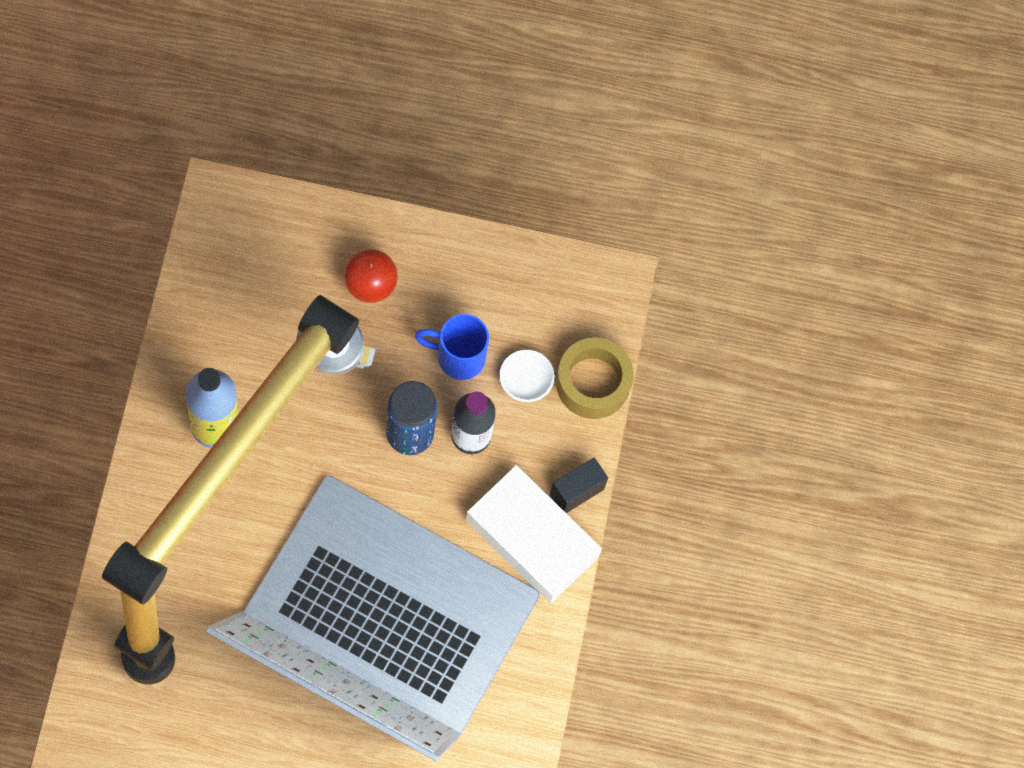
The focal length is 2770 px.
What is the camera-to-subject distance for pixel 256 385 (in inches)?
157.25

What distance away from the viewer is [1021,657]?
15.269 ft

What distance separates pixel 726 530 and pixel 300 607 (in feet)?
3.425

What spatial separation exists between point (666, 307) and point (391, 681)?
117.9 centimetres

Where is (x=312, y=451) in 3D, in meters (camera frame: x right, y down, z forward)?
(-0.286, 0.097, 3.969)

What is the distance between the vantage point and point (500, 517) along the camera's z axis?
3.904 m

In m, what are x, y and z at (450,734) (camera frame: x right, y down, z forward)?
(-0.084, 0.480, 3.797)

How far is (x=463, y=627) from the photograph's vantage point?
153.12 inches

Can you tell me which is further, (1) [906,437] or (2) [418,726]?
(1) [906,437]

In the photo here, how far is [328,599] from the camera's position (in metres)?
3.889

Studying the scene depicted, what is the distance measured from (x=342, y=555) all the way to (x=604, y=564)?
84.6 centimetres

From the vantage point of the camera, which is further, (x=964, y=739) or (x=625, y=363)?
(x=964, y=739)

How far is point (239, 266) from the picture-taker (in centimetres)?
404.9

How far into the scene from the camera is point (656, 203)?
15.971ft

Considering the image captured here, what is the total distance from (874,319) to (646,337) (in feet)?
1.319

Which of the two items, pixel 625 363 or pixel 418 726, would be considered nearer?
pixel 418 726

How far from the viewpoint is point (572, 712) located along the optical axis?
457.6cm

